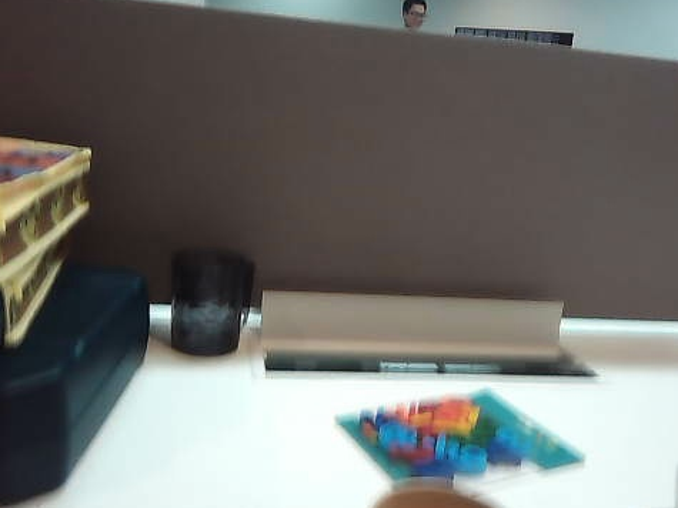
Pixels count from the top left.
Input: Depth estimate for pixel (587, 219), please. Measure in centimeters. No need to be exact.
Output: 80 centimeters, roughly.
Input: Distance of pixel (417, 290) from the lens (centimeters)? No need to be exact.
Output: I'd estimate 79 centimeters.
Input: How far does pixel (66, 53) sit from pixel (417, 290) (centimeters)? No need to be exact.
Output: Close to 46 centimeters.
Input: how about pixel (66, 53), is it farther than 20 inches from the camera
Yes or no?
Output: yes
